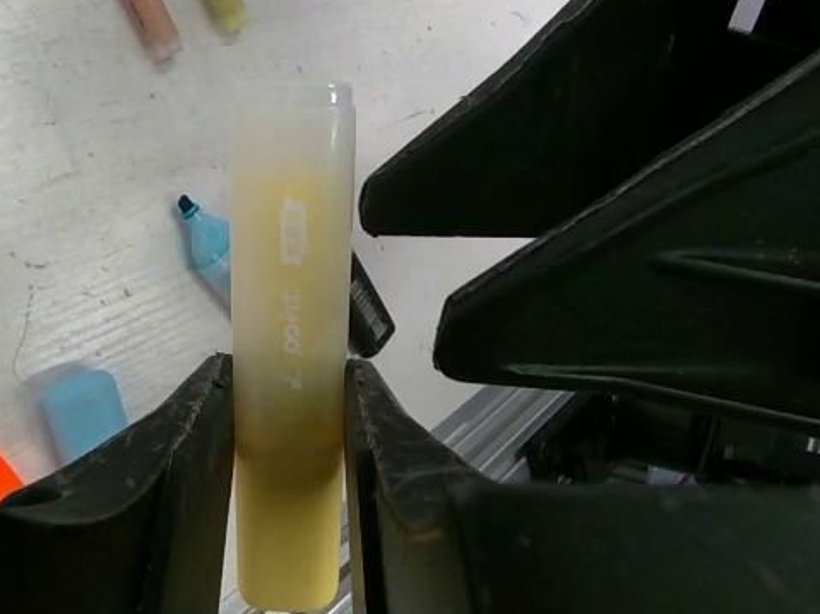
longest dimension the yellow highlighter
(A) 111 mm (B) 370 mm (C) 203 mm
A
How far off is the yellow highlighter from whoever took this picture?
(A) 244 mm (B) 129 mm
B
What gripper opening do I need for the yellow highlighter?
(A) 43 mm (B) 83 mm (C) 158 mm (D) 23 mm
D
